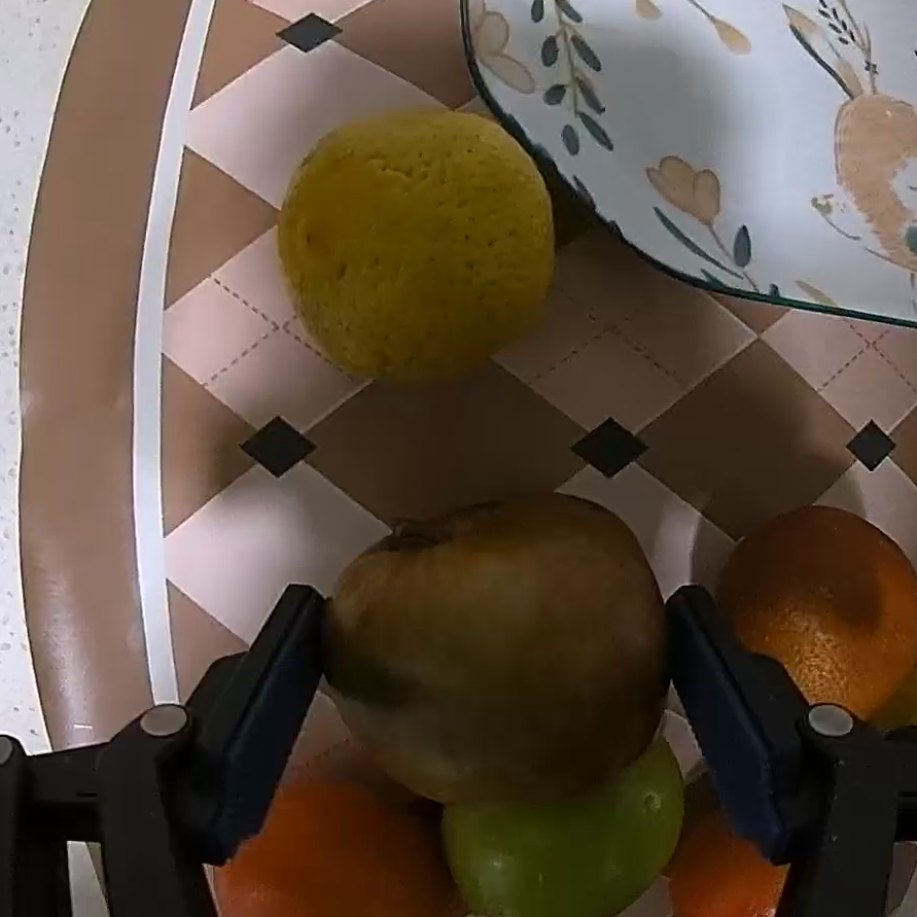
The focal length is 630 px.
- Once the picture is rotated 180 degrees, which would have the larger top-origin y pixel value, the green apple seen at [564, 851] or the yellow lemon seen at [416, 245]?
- the yellow lemon
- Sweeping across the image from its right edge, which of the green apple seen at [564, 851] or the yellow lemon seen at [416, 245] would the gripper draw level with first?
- the green apple
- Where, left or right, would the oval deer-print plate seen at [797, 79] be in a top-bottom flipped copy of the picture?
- right
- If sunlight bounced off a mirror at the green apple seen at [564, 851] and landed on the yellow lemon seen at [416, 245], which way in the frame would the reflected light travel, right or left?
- left
